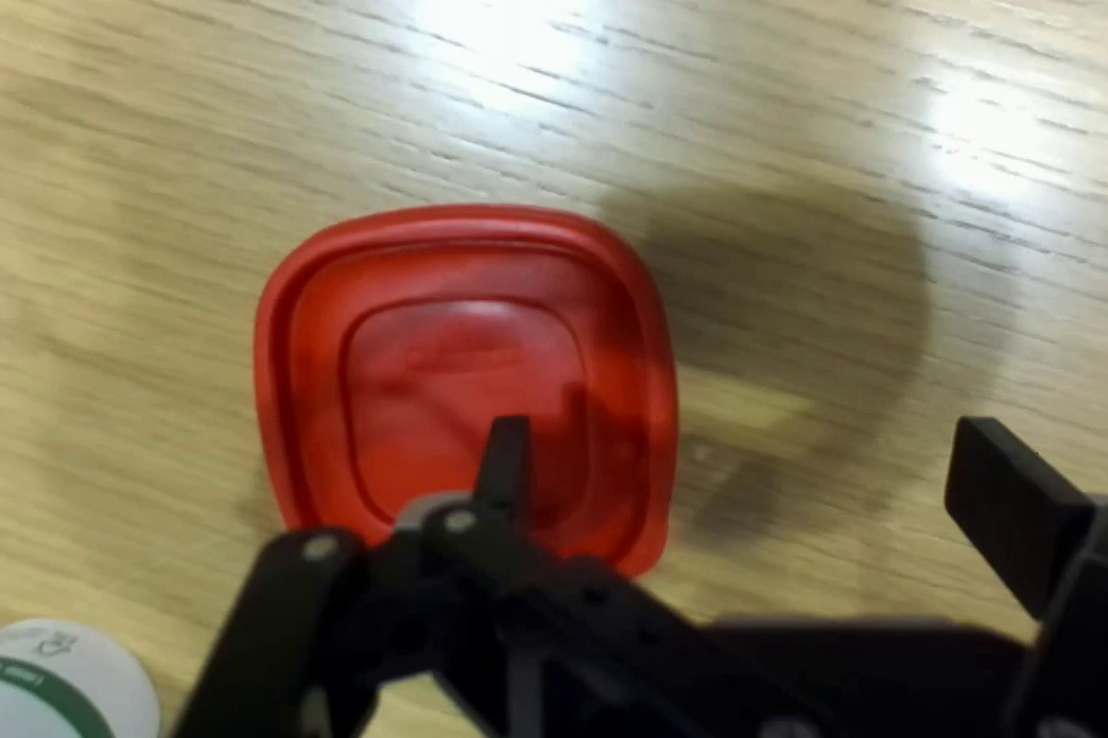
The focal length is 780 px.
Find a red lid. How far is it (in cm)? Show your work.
Position in the image: (455, 315)
Opposite edges: (254, 352), (675, 402)
Span in pixels = √((675 − 254)² + (402 − 352)²) = 424 px
Physical span ≈ 11.4 cm
Depth = focal length × physical span ÷ span in pixels = 780 × 11.4 ÷ 424 = 21.0 cm
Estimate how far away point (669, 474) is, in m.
0.22
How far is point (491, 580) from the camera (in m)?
0.10
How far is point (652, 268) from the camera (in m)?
0.21
